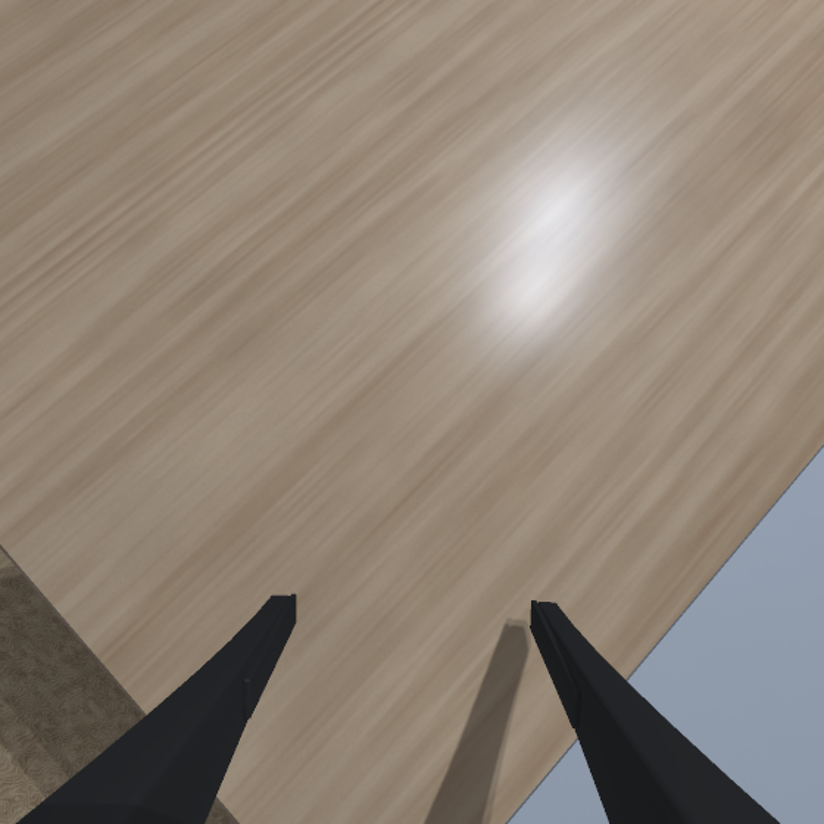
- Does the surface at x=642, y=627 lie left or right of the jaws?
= right
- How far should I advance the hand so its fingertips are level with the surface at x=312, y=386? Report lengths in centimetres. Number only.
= 2.4
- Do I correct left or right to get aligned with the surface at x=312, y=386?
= left
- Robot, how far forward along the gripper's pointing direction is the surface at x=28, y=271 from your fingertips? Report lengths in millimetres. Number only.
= 28
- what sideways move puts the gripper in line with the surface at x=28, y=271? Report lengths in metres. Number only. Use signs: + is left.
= 0.121
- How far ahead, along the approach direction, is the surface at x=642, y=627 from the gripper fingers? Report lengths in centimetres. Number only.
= 1.0
